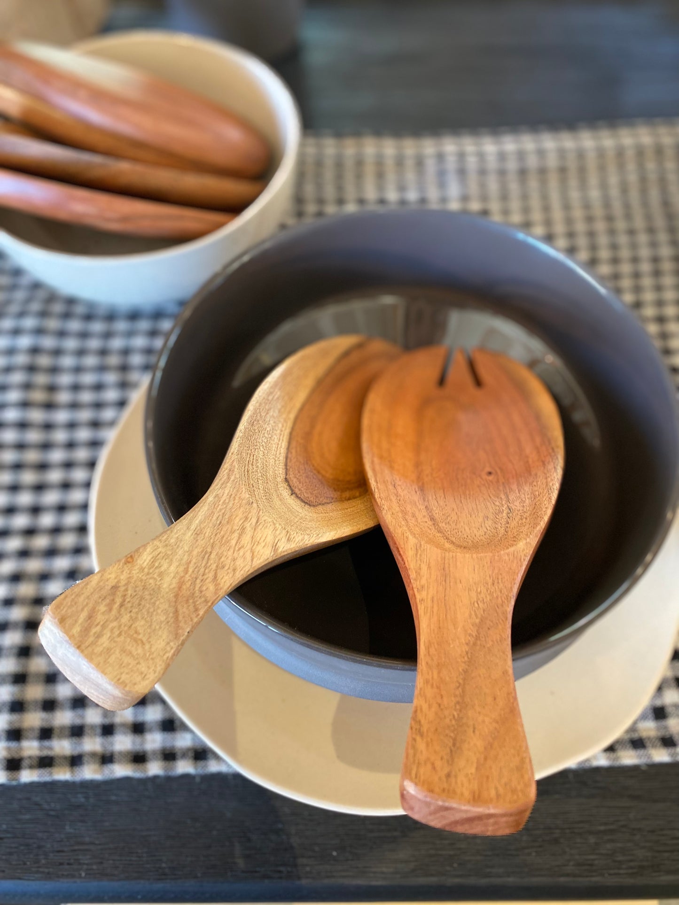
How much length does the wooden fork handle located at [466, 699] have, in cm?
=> Approximately 10.3 cm.
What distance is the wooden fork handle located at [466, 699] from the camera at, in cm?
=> 35.9 cm, roughly.
